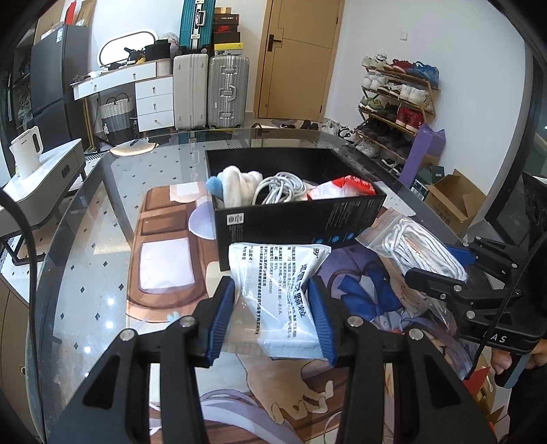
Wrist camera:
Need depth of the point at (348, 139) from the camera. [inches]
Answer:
73.2 inches
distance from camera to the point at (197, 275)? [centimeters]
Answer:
18.8 centimeters
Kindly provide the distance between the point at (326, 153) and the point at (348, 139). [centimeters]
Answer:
188.2 centimeters
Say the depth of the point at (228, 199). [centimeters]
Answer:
15.7 centimeters
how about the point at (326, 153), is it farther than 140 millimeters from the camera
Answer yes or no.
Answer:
yes
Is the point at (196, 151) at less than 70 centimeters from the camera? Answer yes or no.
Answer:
yes
